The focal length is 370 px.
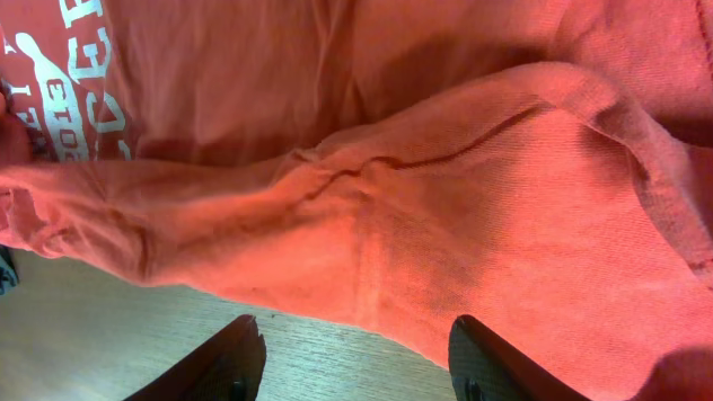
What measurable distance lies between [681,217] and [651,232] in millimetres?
15

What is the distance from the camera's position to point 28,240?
1.101 ft

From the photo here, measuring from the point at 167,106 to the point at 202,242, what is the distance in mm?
91

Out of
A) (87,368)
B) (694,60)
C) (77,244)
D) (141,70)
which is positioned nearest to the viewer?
(694,60)

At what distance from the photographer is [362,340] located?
0.20 meters

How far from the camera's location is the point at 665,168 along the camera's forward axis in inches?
4.22

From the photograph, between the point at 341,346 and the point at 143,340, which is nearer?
the point at 341,346

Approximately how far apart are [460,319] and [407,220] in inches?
3.09

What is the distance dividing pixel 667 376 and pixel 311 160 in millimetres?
162

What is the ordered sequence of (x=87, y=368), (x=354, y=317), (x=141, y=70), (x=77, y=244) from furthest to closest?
(x=87, y=368) → (x=77, y=244) → (x=141, y=70) → (x=354, y=317)

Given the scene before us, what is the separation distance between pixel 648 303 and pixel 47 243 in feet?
1.44

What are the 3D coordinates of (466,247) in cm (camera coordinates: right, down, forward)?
(4.7, 2.0, 15.6)

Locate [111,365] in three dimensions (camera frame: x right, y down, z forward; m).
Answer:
(-0.257, 0.173, 0.379)

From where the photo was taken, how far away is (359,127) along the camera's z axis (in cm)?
16.5

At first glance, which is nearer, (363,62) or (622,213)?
(622,213)

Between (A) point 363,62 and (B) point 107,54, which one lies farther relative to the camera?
(B) point 107,54

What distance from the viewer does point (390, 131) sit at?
0.15 meters

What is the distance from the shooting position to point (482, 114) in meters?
0.14

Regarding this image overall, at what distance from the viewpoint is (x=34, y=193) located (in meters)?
0.30

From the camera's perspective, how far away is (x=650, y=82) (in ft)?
0.38

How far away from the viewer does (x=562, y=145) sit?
127 millimetres

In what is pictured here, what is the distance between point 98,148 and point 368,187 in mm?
242

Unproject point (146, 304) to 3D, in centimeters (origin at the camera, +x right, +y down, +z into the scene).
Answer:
(-18.0, 8.9, 31.0)
